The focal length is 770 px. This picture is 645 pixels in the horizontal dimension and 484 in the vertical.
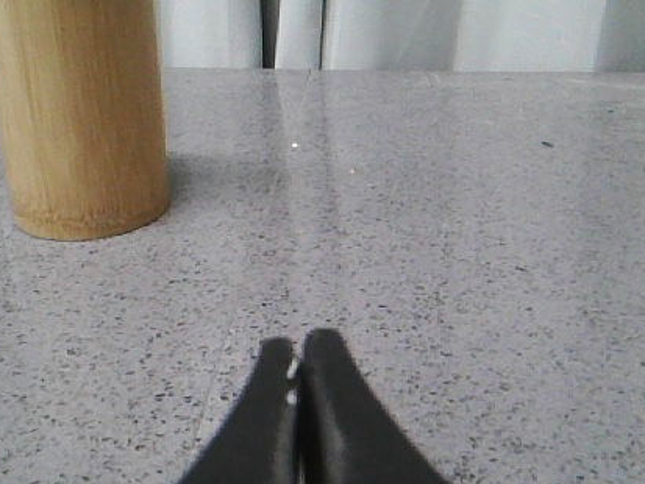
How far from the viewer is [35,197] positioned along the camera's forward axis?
35.9cm

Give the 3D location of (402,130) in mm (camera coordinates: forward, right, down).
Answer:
(521, 54, -76)

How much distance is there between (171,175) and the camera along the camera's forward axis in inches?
17.57

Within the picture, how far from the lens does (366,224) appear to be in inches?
15.32

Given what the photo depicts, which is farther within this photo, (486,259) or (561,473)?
(486,259)

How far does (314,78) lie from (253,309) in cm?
36.4

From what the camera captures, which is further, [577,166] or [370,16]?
[370,16]

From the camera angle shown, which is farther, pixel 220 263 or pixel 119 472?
pixel 220 263

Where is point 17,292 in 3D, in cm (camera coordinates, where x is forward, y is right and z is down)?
(32.6, -12.9, 2.1)

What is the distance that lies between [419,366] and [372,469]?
0.682 feet

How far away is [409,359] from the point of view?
286mm

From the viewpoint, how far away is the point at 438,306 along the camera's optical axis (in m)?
0.318

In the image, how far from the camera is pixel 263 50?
693mm

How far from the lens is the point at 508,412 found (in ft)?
0.857

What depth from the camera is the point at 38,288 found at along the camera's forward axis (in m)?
0.329

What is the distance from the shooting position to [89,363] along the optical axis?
0.282 meters

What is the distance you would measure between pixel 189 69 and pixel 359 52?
0.152 meters

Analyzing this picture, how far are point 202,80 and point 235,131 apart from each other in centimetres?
13.6

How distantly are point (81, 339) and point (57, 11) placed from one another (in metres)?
0.137

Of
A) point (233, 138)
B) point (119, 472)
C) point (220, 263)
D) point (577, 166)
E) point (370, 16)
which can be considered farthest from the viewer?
point (370, 16)

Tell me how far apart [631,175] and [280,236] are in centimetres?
21.4

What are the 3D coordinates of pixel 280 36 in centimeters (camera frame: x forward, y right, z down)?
(67.1, -3.7, -18.2)

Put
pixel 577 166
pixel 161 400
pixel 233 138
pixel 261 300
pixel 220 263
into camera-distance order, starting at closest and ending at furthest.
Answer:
pixel 161 400, pixel 261 300, pixel 220 263, pixel 577 166, pixel 233 138
